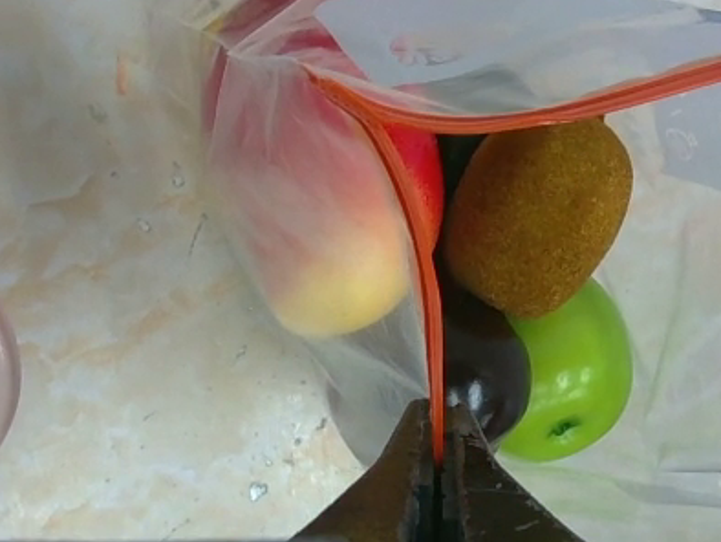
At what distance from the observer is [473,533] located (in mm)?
79

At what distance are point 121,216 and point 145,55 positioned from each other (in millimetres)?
67

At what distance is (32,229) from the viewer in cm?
29.1

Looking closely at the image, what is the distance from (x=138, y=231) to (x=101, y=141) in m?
0.038

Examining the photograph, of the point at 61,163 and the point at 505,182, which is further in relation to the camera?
the point at 61,163

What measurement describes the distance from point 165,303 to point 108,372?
0.036m

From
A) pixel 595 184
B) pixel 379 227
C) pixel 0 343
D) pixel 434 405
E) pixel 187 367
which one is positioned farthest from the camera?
pixel 187 367

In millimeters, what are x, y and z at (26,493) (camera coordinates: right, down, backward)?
(-131, 88, -289)

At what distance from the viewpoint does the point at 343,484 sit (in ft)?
1.148

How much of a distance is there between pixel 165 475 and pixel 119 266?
91 millimetres

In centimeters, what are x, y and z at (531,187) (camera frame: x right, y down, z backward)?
(5.2, -2.5, -21.7)

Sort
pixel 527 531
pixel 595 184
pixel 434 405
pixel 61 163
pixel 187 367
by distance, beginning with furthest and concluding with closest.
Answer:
pixel 187 367 → pixel 61 163 → pixel 595 184 → pixel 434 405 → pixel 527 531

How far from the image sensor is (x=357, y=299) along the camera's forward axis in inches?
8.08

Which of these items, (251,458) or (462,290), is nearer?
(462,290)

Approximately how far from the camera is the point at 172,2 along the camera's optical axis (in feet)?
1.032

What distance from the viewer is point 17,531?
0.945 feet

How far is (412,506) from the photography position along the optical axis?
90mm

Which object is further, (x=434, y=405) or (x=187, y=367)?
(x=187, y=367)

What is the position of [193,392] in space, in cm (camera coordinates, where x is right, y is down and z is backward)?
(-7.2, 5.3, -31.8)

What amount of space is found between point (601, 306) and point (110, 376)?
0.655 feet

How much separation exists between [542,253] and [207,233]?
0.158m

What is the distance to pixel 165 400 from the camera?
313 mm

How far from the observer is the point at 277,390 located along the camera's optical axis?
335 mm
